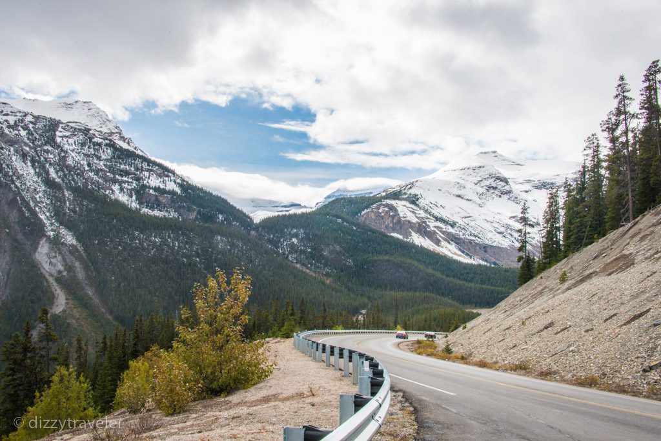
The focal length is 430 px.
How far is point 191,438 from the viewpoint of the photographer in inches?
303

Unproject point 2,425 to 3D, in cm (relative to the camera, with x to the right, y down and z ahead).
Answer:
(-3113, 1947, 4088)

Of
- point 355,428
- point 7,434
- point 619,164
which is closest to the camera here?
point 355,428

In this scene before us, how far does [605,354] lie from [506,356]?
245 inches

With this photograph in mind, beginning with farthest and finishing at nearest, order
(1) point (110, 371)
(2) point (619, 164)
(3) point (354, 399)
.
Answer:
(1) point (110, 371), (2) point (619, 164), (3) point (354, 399)

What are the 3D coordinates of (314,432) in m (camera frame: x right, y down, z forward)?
(-0.14, 1.78, 3.62)

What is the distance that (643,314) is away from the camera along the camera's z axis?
16.5 metres

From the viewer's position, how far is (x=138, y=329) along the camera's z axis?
68.4 m

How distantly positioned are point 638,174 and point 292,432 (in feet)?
167

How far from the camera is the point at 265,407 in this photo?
1014 centimetres

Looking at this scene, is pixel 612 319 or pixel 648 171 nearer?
pixel 612 319

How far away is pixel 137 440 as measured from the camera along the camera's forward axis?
8.53 metres

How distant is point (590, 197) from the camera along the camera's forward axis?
188ft

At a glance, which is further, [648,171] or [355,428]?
[648,171]

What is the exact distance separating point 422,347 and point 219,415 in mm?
26429

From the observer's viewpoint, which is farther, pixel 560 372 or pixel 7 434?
pixel 7 434

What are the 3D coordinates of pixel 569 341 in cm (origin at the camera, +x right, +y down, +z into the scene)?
(1001, 509, 1808)

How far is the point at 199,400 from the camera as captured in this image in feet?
46.8

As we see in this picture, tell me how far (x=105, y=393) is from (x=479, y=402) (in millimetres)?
61222

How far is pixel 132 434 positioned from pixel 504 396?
898 centimetres

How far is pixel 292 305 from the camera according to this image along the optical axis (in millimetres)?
71688

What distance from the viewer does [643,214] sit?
32875mm

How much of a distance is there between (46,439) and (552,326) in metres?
20.7
